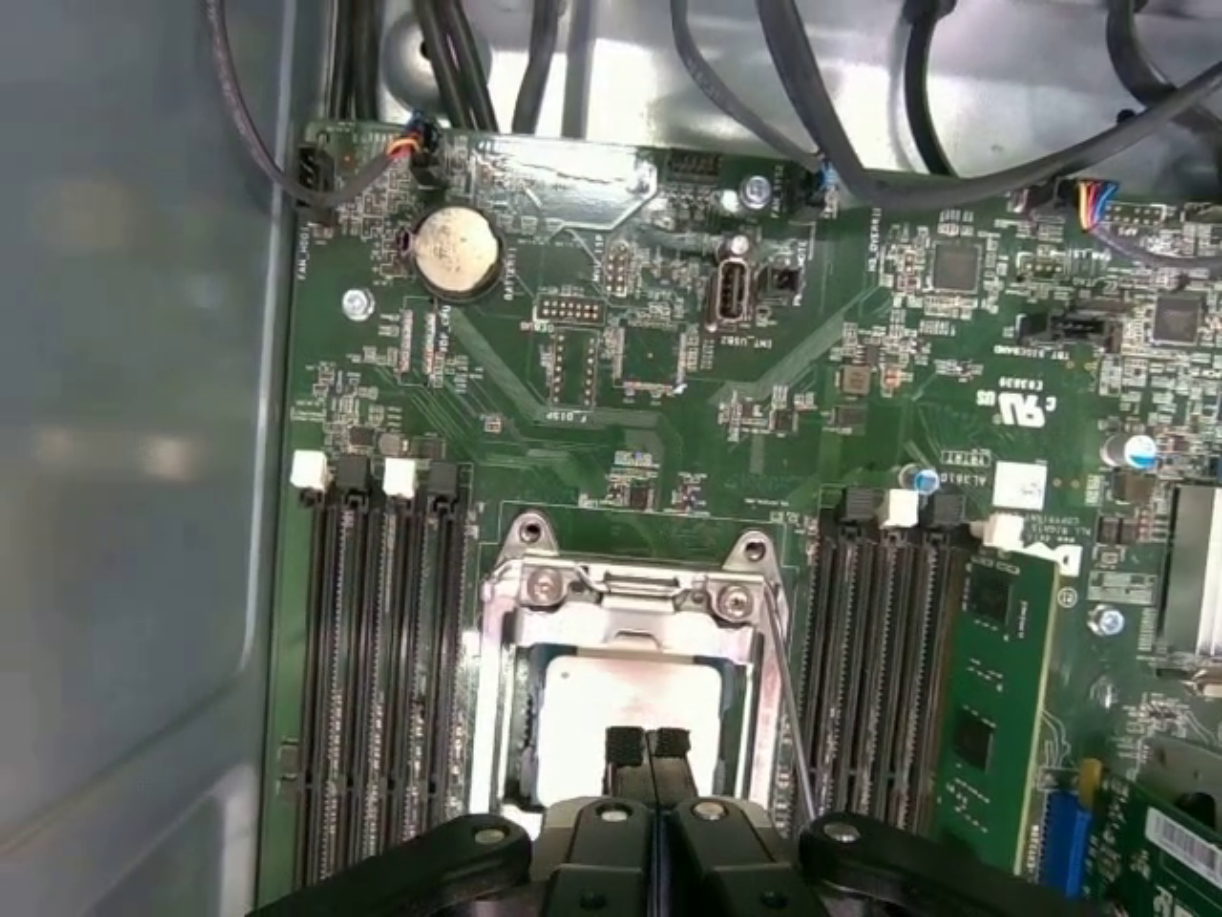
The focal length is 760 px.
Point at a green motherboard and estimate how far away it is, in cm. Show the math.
Pixel: (659, 354)
Edges: (281, 516), (1175, 516)
Size in the image = 1175 - 281 = 894 px
True size ~ 22.5 cm
Distance = focal length * true size / size in the image = 760 * 22.5 / 894 = 19.1 cm
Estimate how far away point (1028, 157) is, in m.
0.20
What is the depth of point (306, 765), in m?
0.19
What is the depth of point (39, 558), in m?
0.11
